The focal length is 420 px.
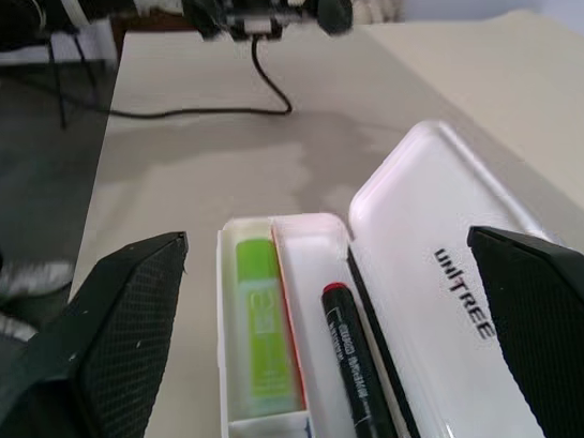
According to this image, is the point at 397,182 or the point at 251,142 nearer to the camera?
the point at 397,182

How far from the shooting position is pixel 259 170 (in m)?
0.359

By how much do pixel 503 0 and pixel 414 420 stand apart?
0.940 m

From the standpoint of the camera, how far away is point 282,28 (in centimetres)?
31.1

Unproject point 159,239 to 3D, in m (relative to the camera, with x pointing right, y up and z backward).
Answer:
(-0.029, -0.004, -0.092)

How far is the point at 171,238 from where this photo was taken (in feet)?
0.311

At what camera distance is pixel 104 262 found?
0.249ft

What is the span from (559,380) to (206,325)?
0.203 m

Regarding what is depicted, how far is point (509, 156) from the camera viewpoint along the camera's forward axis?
0.398m

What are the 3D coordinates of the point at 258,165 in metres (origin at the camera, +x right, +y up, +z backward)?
(-0.028, 0.045, -0.364)

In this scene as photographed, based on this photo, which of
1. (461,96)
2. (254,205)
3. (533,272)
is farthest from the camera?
(461,96)

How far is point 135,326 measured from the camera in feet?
0.233

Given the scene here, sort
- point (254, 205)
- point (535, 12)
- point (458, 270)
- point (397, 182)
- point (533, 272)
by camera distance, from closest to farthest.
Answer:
1. point (533, 272)
2. point (458, 270)
3. point (397, 182)
4. point (254, 205)
5. point (535, 12)

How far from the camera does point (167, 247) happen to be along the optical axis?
0.291 feet

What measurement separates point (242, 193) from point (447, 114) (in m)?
0.258

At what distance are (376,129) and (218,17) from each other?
0.636ft

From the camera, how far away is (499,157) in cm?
39.6

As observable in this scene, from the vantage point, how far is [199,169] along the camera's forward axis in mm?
357

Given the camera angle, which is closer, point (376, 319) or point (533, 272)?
point (533, 272)

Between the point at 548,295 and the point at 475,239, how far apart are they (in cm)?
2.9

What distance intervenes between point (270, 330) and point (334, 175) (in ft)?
0.566

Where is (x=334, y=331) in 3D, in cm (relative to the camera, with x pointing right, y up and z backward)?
(2.3, -6.0, -22.9)

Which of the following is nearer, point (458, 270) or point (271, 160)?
point (458, 270)
